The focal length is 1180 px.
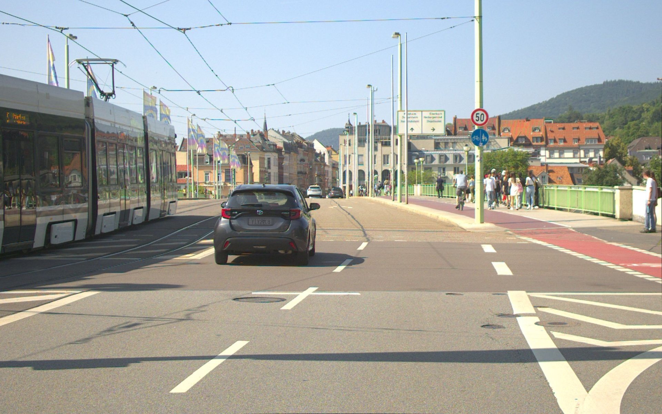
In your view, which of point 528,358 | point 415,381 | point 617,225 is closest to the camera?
point 415,381

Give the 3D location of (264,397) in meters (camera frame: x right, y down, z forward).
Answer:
(-0.46, 1.38, 8.44)

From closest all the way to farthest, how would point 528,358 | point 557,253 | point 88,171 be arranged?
1. point 528,358
2. point 557,253
3. point 88,171

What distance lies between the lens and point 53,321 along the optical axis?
12934 mm

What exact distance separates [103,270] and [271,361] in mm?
10054

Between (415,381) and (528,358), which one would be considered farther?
(528,358)

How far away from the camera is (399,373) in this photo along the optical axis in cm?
959

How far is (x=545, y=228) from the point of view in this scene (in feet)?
116

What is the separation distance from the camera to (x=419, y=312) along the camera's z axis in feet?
46.2

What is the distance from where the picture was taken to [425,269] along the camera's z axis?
67.2 ft

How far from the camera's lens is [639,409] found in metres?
8.01

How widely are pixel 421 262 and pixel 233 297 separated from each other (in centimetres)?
734

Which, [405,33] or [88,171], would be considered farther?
[405,33]

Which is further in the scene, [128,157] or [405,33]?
[405,33]

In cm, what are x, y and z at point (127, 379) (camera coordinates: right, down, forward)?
(-156, 136, 916)

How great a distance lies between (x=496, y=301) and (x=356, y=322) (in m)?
3.00

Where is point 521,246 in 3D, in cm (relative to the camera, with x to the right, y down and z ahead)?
(456, 102, 2797)

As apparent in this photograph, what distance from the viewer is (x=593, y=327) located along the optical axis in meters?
12.8

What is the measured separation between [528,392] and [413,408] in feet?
3.81

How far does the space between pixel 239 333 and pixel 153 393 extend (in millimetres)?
3464

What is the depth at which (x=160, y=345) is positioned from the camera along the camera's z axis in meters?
11.1

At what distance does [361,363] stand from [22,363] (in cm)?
285

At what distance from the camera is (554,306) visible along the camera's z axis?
48.7 feet
